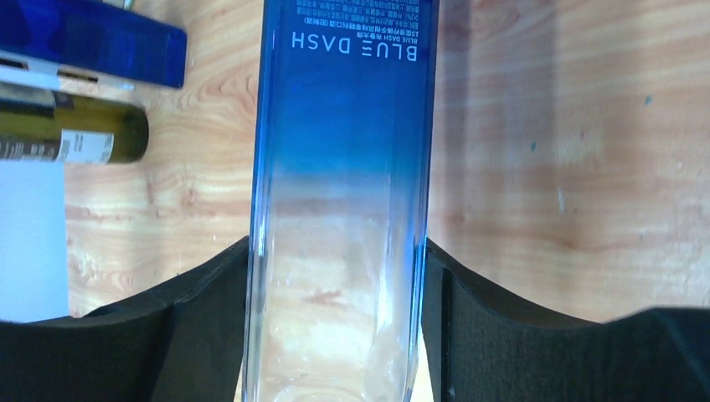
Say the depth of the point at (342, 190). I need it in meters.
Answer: 0.115 meters
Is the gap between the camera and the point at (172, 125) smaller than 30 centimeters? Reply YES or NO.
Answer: NO
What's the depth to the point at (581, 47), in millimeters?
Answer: 160 millimeters
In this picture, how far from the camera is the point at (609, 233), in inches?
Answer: 6.1 inches
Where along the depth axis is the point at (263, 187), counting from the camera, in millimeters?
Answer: 114 millimeters
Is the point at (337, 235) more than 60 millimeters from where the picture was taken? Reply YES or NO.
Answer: YES
